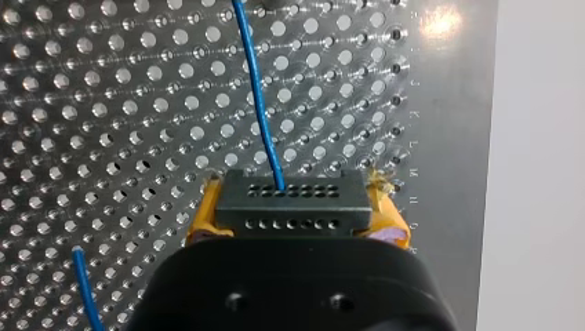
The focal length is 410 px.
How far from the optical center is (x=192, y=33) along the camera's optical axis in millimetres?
254

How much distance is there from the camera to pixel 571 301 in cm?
32.9

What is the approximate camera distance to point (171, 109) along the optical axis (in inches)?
10.59

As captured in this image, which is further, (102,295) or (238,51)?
(102,295)

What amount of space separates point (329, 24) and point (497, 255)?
210 mm

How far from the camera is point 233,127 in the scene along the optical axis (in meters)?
0.27

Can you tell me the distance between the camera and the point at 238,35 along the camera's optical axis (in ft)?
0.83

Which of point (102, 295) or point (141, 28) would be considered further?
point (102, 295)

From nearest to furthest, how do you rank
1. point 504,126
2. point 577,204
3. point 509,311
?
point 504,126, point 577,204, point 509,311

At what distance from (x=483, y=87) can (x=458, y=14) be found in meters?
0.05

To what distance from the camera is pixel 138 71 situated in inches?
10.30

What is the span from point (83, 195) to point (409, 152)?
22.6 centimetres

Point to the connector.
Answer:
[304, 213]

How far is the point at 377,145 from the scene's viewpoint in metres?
0.28

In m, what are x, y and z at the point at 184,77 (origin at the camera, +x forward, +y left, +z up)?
(0.263, 0.068, 0.059)

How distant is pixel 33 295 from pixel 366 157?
0.27 meters

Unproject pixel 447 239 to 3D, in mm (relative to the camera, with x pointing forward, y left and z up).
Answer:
(297, -112, -49)

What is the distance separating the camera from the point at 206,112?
270mm
